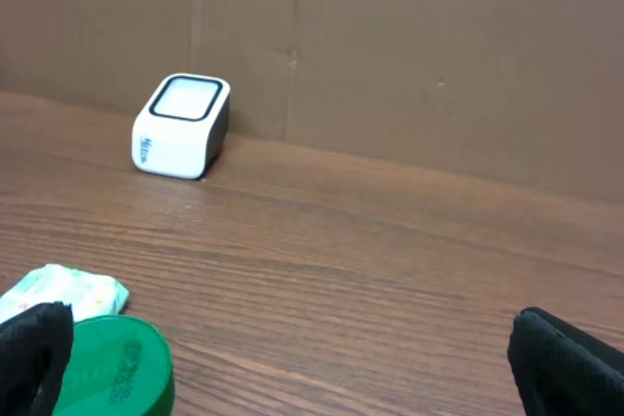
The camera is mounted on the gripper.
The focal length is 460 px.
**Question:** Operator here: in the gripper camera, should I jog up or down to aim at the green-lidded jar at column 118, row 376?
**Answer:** down

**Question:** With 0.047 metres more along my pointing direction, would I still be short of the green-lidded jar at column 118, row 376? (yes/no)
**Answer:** yes

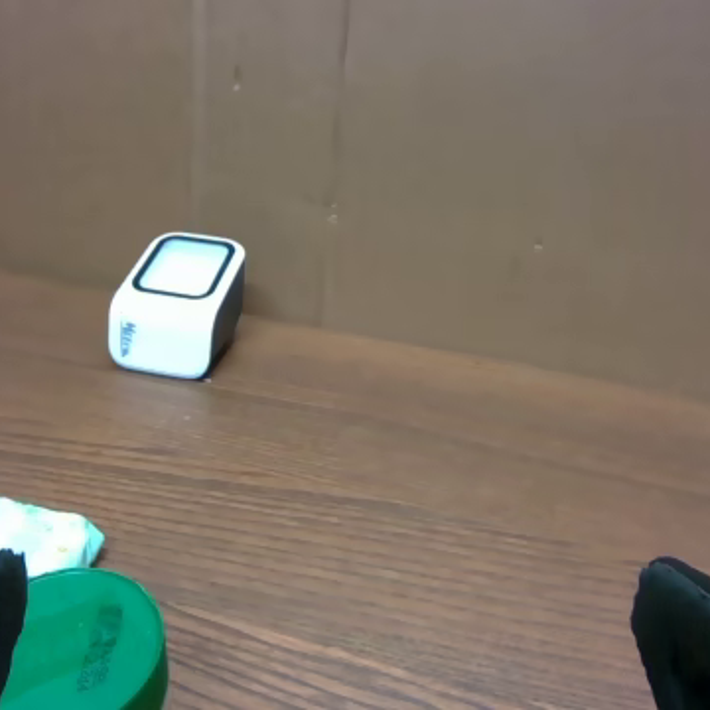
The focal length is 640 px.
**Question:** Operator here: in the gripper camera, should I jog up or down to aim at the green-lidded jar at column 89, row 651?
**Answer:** down

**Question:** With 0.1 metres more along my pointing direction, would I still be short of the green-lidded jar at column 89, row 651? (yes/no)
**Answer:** no

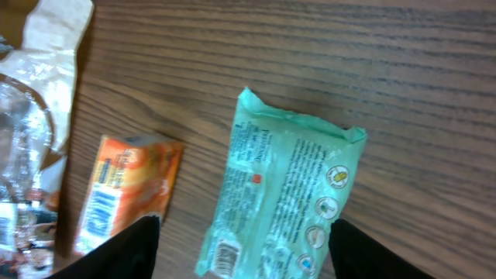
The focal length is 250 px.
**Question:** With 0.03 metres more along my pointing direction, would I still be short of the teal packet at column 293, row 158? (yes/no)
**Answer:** yes

